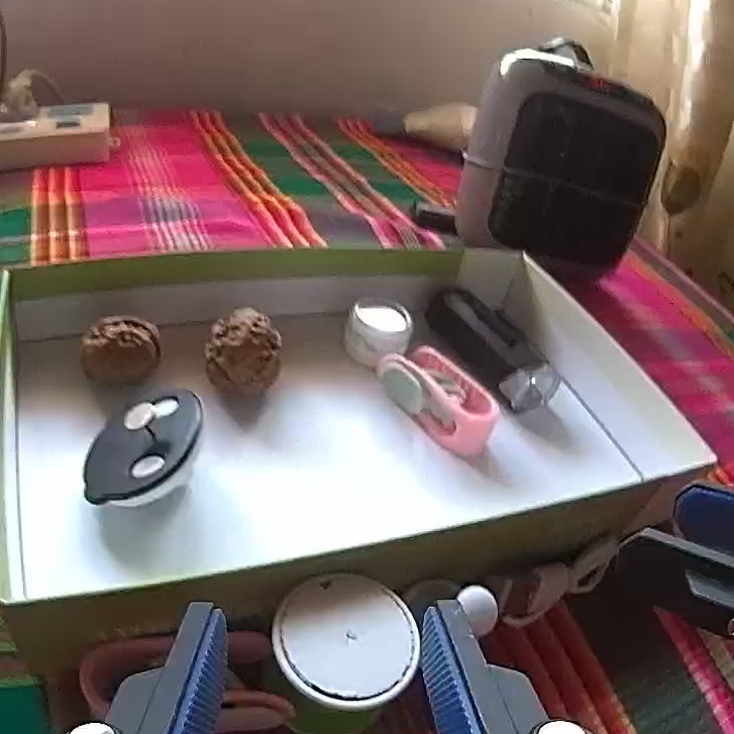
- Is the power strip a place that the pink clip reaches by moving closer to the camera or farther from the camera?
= farther
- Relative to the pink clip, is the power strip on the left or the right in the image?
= left
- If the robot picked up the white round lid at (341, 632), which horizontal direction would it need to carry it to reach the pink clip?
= right
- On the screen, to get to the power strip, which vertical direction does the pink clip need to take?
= up
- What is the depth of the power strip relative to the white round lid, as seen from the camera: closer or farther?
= farther
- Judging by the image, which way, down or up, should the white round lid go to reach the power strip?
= up
